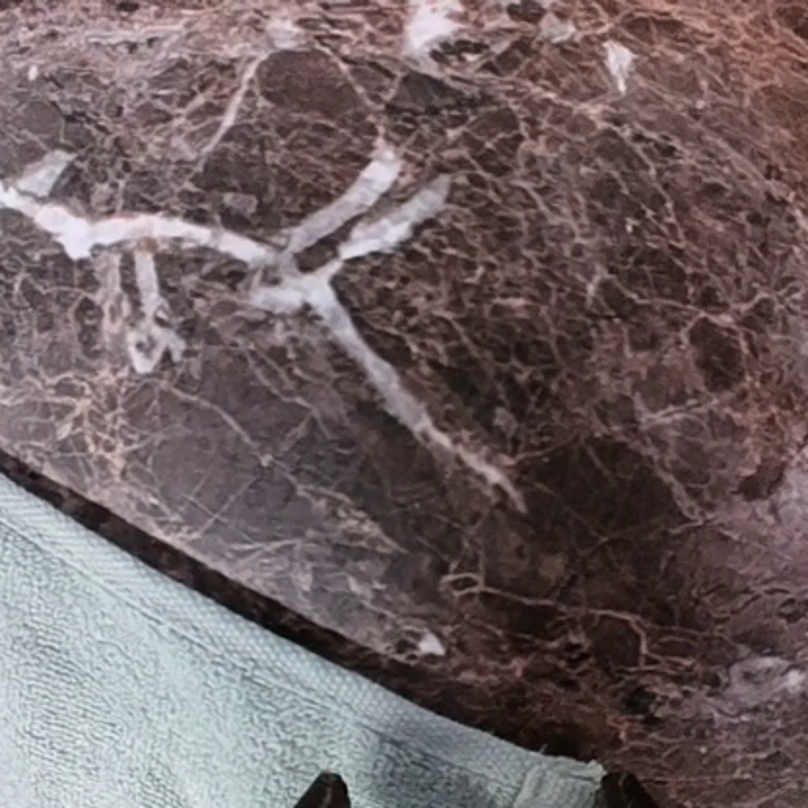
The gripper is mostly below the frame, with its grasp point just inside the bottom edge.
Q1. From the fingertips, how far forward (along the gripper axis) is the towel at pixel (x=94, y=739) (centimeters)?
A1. Estimated 1.3cm.

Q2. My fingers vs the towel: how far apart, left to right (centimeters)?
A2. Roughly 7.5cm to the left.

